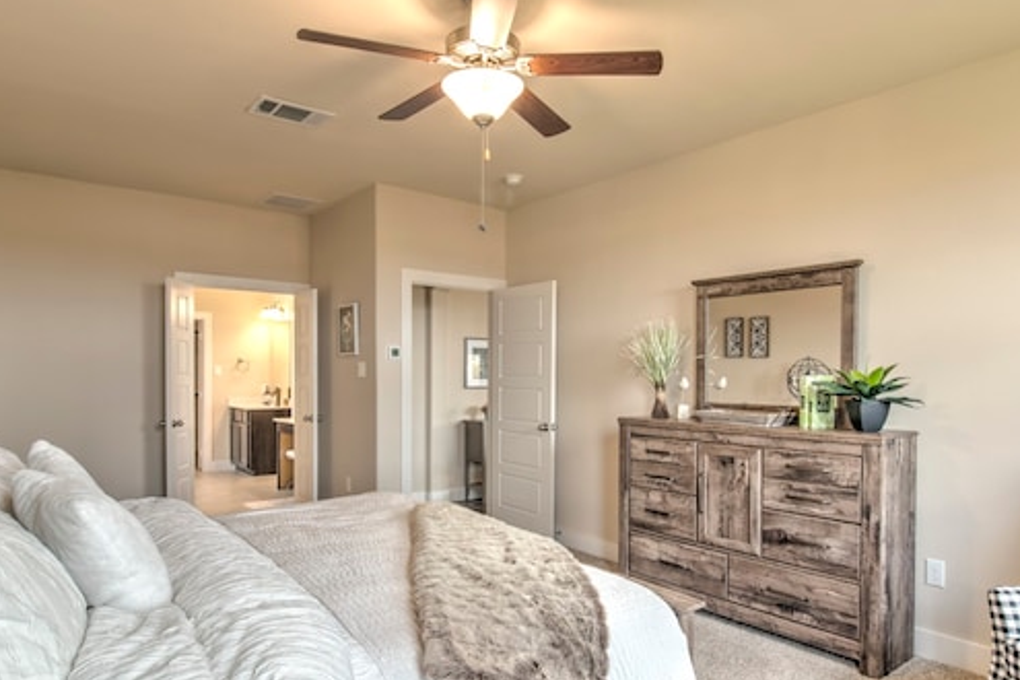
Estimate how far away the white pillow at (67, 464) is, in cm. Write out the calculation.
Opposite edges: (25, 463), (100, 486)
Real span: about 27.2 cm
Span in pixels = sqrt((100 - 25)^2 + (486 - 463)^2) = 78 px
Focal length: about 660 px
Distance from the camera = focal length * real span / span in pixels = 660 * 27.2 / 78 = 230.2 cm
